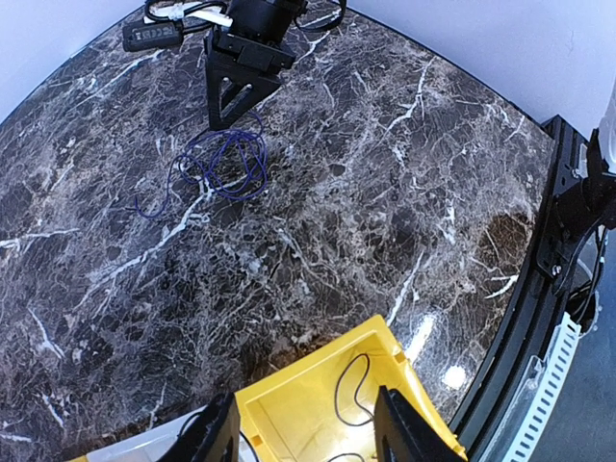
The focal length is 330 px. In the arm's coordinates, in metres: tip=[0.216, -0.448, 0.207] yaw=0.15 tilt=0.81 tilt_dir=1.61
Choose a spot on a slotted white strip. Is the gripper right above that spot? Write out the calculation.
Slotted white strip: at (568, 337)
Where the gripper would land: (288, 383)
Gap right in the picture: about 0.338 m
Gap up in the picture: about 0.003 m
Picture right, in the arm's axes = (cos(yaw), sin(yaw)) = (cos(0.15), sin(0.15)) = (0.989, 0.149)
Picture up, in the arm's axes = (-sin(yaw), cos(yaw)) = (-0.149, 0.989)
Move = gap right * picture right + gap up * picture up = 0.338 * (0.989, 0.149) + 0.003 * (-0.149, 0.989) = (0.334, 0.053) m
Target = tip + move = (0.216, -0.448) + (0.334, 0.053) = (0.550, -0.395) m
Length of the move = sqrt(0.334^2 + 0.053^2) = 0.338 m
Lined up (within 0.02 m)? 0.338 >= 0.02, so no
